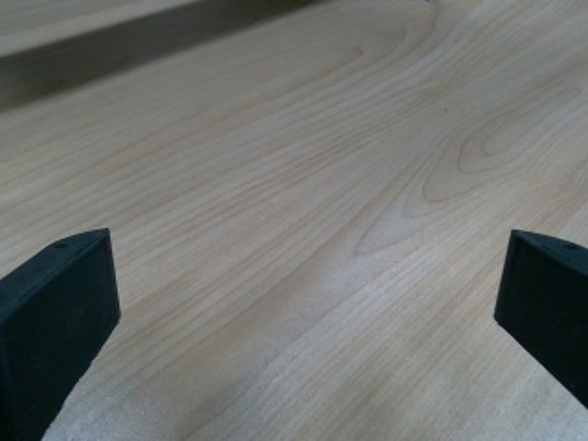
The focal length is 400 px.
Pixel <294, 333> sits 10.8 cm from the camera.
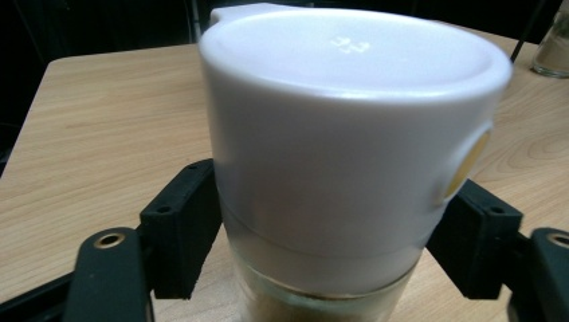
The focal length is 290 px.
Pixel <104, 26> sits 164.8 cm from the camera.
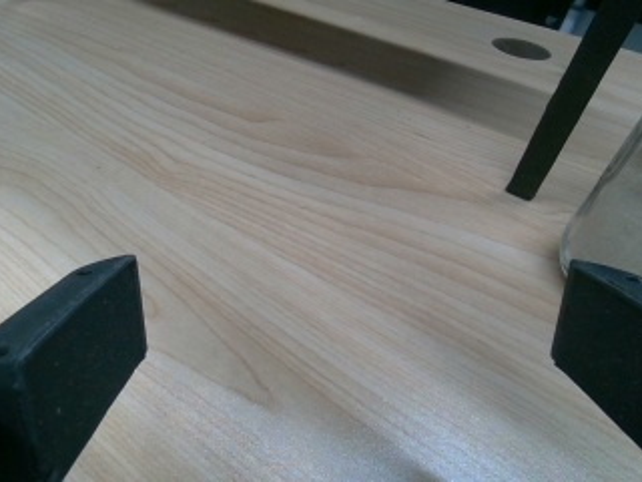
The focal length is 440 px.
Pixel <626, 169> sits 9.4 cm from the camera.
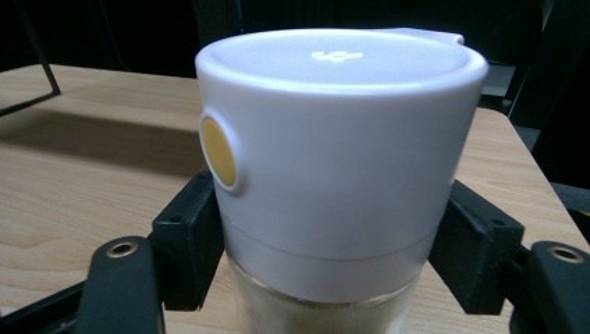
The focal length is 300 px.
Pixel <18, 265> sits 17.1 cm from the camera.
